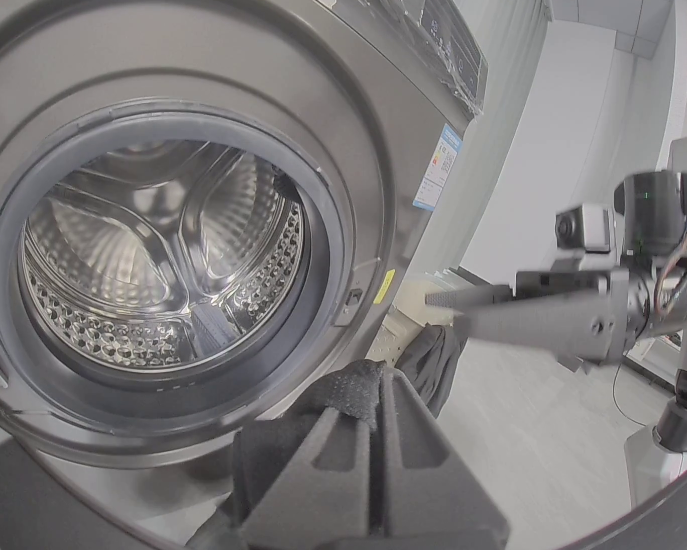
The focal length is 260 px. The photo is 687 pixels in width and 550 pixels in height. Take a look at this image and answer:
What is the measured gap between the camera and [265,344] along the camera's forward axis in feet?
1.182

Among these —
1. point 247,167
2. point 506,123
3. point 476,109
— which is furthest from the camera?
point 506,123

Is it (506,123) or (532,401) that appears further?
(506,123)

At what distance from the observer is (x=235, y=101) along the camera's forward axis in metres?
0.139

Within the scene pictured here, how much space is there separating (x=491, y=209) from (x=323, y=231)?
2374 millimetres

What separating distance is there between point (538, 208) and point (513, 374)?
1.533m

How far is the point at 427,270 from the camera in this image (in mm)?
1971

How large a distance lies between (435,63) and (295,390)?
446mm

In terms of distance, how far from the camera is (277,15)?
0.110 m

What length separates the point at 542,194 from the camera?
1807 millimetres

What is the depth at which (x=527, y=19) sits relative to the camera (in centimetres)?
108.8

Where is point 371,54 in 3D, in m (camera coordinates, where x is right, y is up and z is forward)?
(0.019, 0.172, 0.158)

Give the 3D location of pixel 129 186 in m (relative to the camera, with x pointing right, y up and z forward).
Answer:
(-0.337, 0.122, 0.329)

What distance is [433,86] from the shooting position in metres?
0.218

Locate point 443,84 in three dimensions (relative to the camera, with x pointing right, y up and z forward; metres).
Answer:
(0.108, 0.206, 0.223)

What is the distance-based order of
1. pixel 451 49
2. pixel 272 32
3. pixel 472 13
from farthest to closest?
pixel 472 13, pixel 451 49, pixel 272 32

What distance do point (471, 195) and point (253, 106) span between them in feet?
6.665

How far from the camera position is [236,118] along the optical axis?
14.2cm

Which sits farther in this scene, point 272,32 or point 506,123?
point 506,123

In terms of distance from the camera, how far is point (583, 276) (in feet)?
0.354

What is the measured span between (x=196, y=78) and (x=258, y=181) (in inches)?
15.26

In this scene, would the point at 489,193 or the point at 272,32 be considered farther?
the point at 489,193

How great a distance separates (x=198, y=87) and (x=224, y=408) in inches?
12.76
